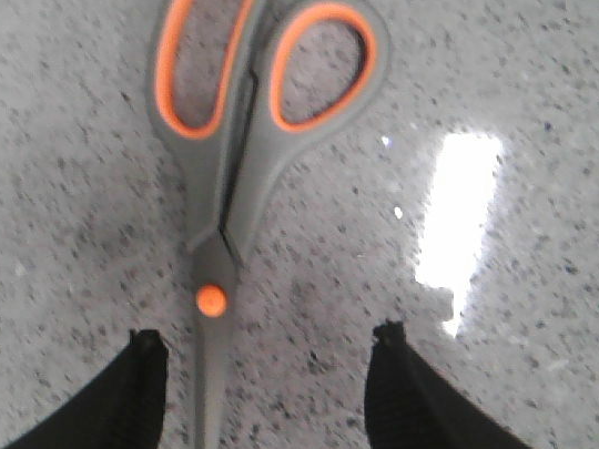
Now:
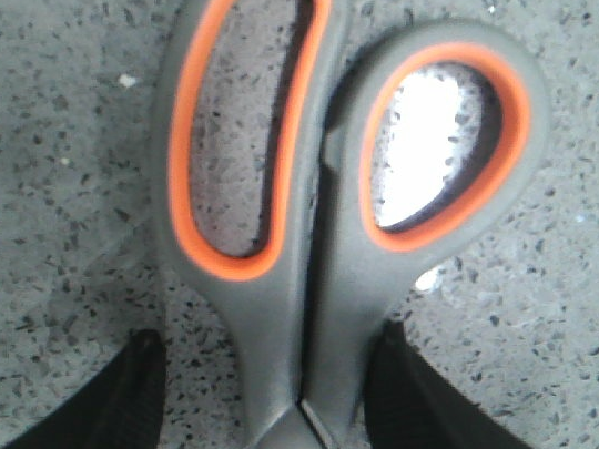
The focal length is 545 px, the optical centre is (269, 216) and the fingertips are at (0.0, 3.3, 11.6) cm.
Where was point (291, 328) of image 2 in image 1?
[220, 176]
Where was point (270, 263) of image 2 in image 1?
[210, 129]
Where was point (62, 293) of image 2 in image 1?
[85, 146]
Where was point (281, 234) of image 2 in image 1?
[220, 111]
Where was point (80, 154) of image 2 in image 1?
[104, 56]
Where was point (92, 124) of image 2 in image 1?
[113, 38]
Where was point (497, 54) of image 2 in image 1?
[361, 13]
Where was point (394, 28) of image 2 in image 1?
out of view
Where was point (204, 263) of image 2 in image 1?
[171, 125]
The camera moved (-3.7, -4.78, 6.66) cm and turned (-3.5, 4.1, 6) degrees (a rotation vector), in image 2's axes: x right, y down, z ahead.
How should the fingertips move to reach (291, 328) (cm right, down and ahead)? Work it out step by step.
Same point in image 1: (220, 176)
Lens distortion: small
With the camera's turn undone = (220, 176) rotated by (3.5, -4.1, -6) degrees = (174, 149)
Disparity in y = 149 - 328 = -179 px
Pixels from centre = 149 - 216 = -67 px
Depth = (focal length * move down - pixels from centre * move ahead) / disparity = (545 * (-4.78) - (-67) * 6.66) / (-179) = (-2605.1 - (-446.22)) / (-179) = -2158.88 / (-179) = 12.1 cm
Right of the camera = (x - centre x) * depth / focal length = (291 - 269) * 12.1 / 545 = 0.5 cm
Down from the camera = (y - centre y) * depth / focal length = (328 - 216) * 12.1 / 545 = 2.5 cm
From the fingertips = (right, down, depth) - fingertips = (0.5, 2.5, 12.1) - (0.0, 3.3, 11.6) = (0.5, -0.8, 0.5) cm
Between the fingers? maybe
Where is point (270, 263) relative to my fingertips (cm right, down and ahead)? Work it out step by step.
Same point in image 1: (210, 129)
Lens distortion: small
With the camera's turn undone = (210, 129) rotated by (3.5, -4.1, -6) degrees = (159, 102)
Disparity in y = 102 - 263 = -161 px
Pixels from centre = 102 - 216 = -114 px
Depth = (focal length * move down - pixels from centre * move ahead) / disparity = (545 * (-4.78) - (-114) * 6.66) / (-161) = (-2605.1 - (-759.24)) / (-161) = -1845.86 / (-161) = 11.5 cm
Right of the camera = (x - centre x) * depth / focal length = (270 - 269) * 11.5 / 545 = 0.0 cm
Down from the camera = (y - centre y) * depth / focal length = (263 - 216) * 11.5 / 545 = 1.0 cm
From the fingertips = (right, down, depth) - fingertips = (0.0, 1.0, 11.5) - (0.0, 3.3, 11.6) = (0.0, -2.3, -0.1) cm
Between the fingers? no
